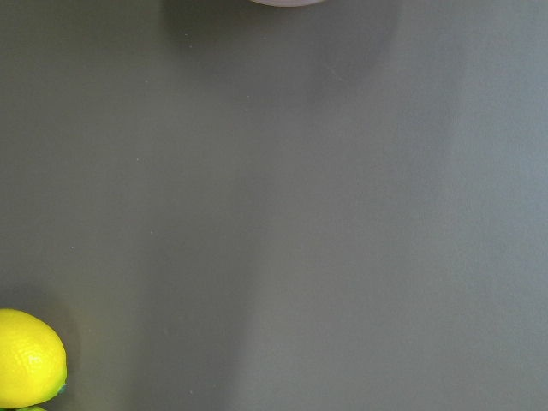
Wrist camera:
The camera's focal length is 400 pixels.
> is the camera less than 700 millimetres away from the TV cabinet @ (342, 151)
Not found.
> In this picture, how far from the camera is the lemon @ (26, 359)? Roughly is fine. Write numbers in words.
Three hundred three millimetres.
